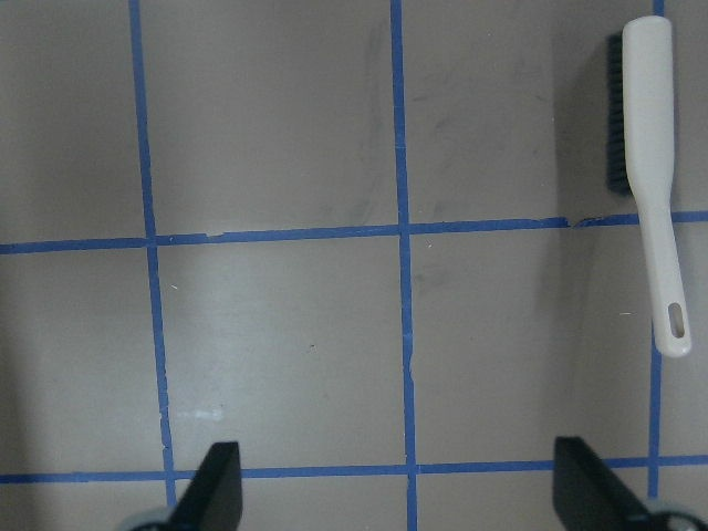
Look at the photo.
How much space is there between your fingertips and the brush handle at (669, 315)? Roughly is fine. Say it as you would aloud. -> thirty-four centimetres
